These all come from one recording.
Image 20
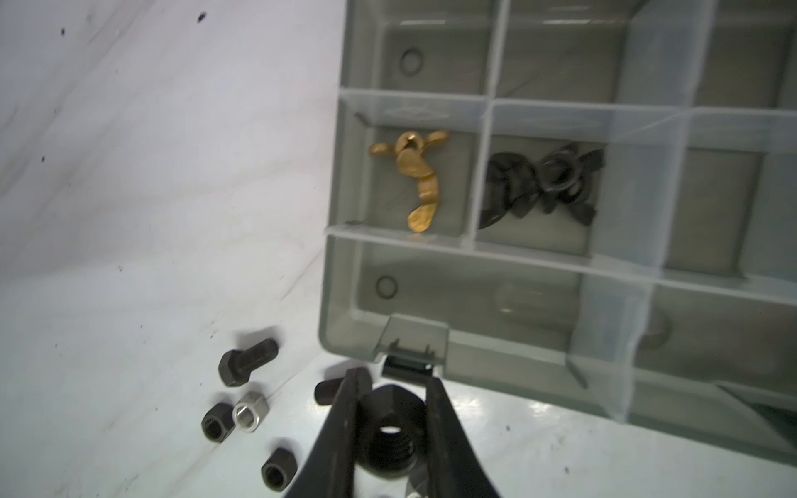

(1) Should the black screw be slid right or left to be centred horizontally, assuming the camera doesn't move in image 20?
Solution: Right.
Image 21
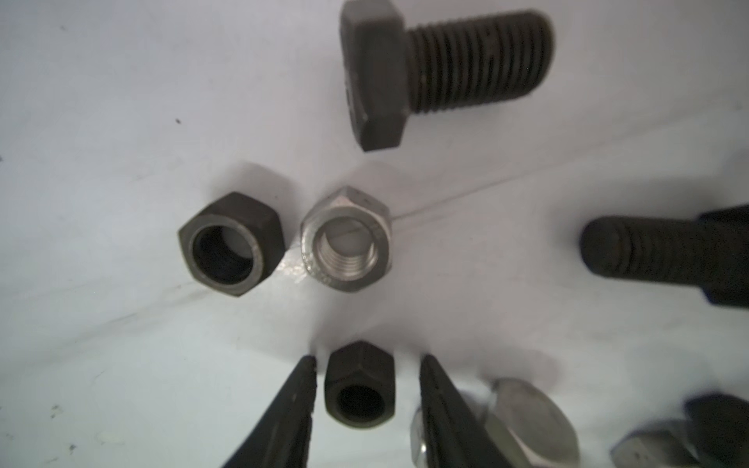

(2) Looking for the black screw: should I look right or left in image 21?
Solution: Right.
